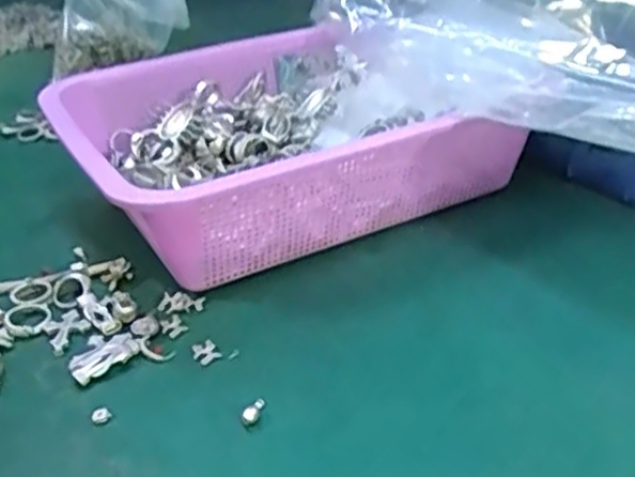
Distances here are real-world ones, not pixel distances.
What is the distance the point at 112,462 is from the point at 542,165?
359mm

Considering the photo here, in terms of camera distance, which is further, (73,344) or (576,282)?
(576,282)

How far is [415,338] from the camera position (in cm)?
37.7

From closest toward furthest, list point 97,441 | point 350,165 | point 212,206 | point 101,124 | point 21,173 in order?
point 97,441 < point 212,206 < point 350,165 < point 101,124 < point 21,173

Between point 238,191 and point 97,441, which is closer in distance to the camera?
point 97,441

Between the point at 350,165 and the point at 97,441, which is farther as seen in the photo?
the point at 350,165

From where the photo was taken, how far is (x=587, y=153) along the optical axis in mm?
511

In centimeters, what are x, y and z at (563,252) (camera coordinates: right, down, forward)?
(15.3, 0.9, 45.9)

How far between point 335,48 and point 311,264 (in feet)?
0.741

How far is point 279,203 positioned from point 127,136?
0.627 ft

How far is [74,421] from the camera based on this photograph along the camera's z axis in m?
0.346

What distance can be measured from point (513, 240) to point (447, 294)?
0.269 feet

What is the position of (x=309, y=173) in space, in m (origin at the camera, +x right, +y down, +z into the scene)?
(-0.004, -0.035, 0.400)

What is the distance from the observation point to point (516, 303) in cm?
41.1

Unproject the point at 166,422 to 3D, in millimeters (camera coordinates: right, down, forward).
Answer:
(-70, 85, 344)

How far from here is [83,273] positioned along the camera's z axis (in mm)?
438

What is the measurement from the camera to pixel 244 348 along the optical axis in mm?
387

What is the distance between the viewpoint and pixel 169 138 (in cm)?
52.2

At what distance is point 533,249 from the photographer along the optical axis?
1.511ft

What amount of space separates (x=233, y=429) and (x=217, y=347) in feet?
0.196

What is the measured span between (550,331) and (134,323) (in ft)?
0.732

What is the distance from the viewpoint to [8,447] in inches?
13.24

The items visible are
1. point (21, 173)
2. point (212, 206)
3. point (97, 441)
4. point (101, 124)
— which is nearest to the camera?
point (97, 441)
